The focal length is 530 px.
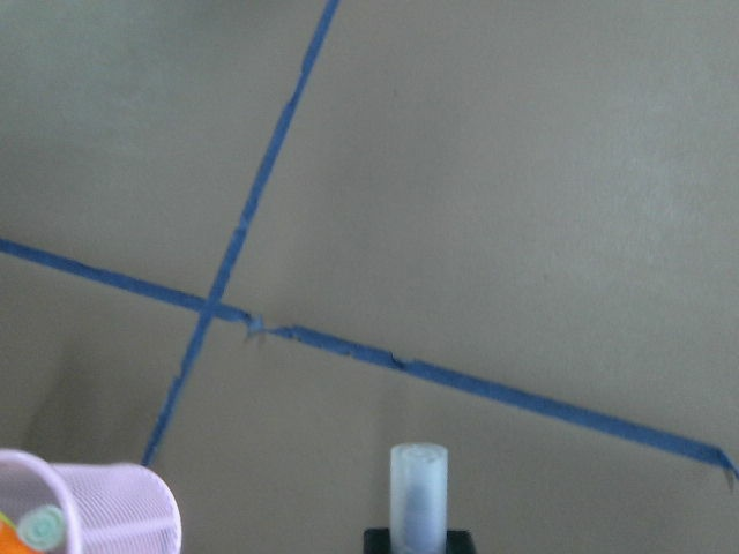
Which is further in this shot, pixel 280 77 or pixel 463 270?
pixel 280 77

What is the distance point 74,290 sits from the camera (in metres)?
0.417

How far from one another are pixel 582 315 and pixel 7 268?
44.4cm

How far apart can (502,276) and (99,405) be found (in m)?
0.302

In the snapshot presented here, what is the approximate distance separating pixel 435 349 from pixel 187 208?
21.7cm

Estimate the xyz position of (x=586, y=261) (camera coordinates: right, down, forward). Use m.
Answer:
(0.147, -0.010, 0.365)

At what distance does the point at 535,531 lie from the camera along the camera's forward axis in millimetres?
311

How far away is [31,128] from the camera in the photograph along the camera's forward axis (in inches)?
18.20

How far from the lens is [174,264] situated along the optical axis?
0.398 metres

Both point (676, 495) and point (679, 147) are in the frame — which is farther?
point (679, 147)

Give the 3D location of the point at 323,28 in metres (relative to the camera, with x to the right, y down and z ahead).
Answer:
(-0.040, -0.212, 0.458)

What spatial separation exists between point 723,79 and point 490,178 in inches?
7.39

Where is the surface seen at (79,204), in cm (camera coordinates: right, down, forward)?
(-23.5, -5.7, 43.0)

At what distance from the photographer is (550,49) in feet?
1.401

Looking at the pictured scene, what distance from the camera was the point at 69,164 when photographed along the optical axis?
17.45 inches

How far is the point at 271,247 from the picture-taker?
393 mm

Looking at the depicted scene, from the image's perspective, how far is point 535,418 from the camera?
33.7 cm

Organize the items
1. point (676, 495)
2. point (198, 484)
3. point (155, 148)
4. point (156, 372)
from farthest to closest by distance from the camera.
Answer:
point (155, 148), point (156, 372), point (198, 484), point (676, 495)

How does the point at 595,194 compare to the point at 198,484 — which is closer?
the point at 198,484

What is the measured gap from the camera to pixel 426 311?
36.4 centimetres

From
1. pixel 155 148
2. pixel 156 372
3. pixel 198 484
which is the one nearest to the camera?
pixel 198 484

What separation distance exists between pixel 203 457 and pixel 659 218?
35.4cm

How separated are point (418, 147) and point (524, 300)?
0.142m
